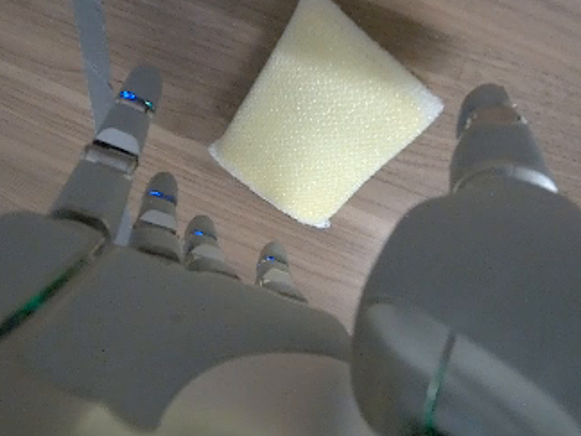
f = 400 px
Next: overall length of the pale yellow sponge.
Approximately 9.7 centimeters
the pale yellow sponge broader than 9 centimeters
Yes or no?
No
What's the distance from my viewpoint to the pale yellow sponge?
Approximately 17.7 centimeters
